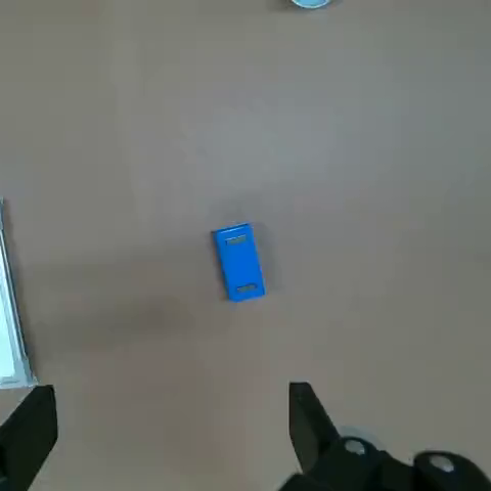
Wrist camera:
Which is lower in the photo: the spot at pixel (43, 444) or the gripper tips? In the photo, the spot at pixel (43, 444) appears lower than the gripper tips.
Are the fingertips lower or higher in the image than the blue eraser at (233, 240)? The fingertips are lower in the image.
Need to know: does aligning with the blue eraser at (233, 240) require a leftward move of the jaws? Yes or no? No
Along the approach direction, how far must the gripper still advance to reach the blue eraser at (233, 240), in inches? Around 16 in forward.
